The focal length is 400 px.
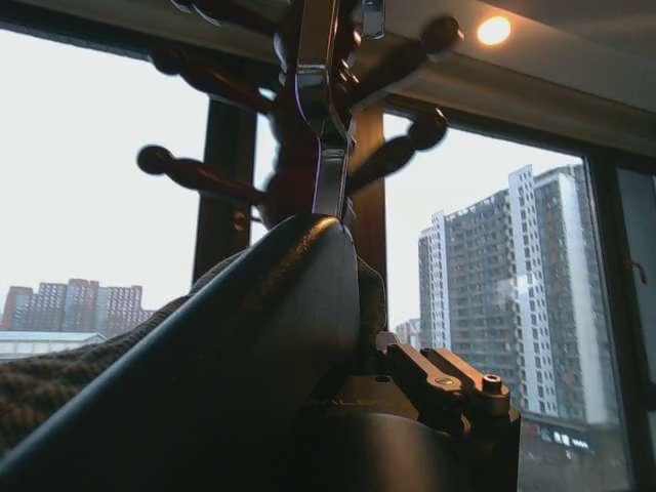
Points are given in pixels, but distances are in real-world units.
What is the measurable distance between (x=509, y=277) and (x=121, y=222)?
160.3cm

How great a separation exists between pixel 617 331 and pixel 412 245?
105.7 centimetres

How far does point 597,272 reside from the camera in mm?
1902

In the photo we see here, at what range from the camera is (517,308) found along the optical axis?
5.864 feet

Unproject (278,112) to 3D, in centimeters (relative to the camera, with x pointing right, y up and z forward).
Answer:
(-3.9, 12.8, 36.7)

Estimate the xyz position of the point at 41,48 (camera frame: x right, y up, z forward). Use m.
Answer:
(-0.953, 0.693, 1.358)

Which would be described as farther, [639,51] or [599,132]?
[599,132]

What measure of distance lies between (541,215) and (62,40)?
6.887ft

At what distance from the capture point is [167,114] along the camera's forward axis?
1.449 meters

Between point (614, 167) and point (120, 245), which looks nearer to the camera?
point (120, 245)

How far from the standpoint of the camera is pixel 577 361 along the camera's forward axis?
1799 millimetres

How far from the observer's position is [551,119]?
74.31 inches

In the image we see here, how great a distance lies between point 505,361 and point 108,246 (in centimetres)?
162.0

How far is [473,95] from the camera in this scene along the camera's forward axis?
1768 mm

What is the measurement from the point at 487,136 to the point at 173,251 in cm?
150.6

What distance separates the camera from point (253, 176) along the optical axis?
1.456 metres

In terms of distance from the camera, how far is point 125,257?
4.251 ft

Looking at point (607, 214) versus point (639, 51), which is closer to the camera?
point (639, 51)

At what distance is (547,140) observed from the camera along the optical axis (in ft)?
6.364

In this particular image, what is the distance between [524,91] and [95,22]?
1744 mm

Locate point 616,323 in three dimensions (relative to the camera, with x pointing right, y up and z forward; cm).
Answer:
(135.9, -33.0, 182.6)
